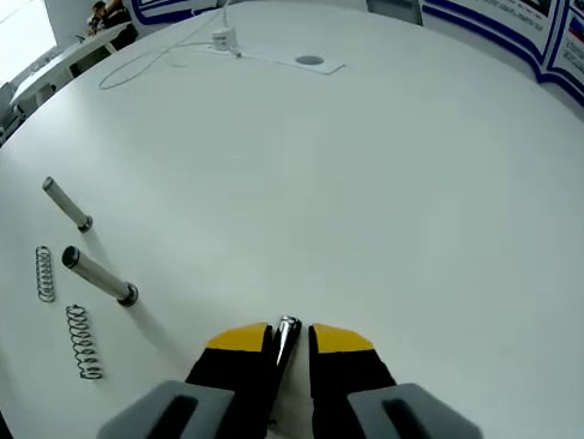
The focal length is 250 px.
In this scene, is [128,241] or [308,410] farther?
[128,241]

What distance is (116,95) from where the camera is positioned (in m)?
0.30

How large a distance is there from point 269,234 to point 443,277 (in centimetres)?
11.4

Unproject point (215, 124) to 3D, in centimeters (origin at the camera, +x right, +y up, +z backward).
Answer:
(-7.5, 9.2, -22.6)

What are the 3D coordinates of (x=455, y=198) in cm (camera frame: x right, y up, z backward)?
(12.9, 1.5, -17.0)

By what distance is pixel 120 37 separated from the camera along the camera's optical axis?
1.44 metres

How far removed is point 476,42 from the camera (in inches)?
40.84

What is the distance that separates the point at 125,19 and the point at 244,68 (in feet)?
8.53

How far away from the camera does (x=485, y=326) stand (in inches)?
4.51

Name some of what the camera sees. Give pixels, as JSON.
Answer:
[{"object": "pin", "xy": [68, 205]}]

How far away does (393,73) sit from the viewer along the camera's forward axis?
0.29m

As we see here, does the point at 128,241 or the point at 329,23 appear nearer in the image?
the point at 128,241

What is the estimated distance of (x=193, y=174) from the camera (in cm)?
19.0

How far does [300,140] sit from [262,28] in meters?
0.44

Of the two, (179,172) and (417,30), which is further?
(417,30)

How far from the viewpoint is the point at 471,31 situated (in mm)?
1002

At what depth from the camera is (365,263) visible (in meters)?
0.14

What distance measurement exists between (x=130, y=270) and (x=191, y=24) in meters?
0.78
